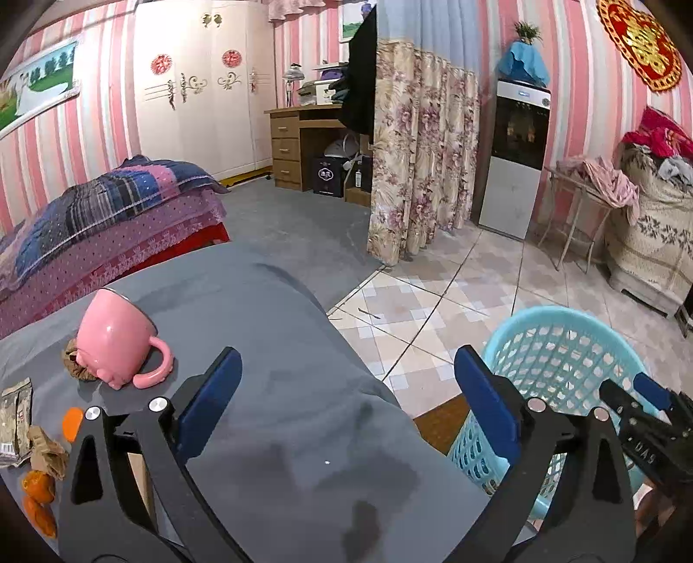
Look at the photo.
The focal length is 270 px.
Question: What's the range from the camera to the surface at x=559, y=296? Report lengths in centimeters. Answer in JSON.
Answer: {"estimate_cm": 103.3}

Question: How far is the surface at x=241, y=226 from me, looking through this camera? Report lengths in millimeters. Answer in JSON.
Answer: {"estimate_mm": 1653}

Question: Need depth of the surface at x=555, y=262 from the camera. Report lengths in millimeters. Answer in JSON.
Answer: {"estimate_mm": 1296}

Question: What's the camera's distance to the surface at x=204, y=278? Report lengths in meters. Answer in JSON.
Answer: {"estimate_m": 0.299}

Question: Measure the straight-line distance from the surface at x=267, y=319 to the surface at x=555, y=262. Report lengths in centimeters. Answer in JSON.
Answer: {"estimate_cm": 173.7}

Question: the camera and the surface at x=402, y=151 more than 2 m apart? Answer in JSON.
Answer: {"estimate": false}

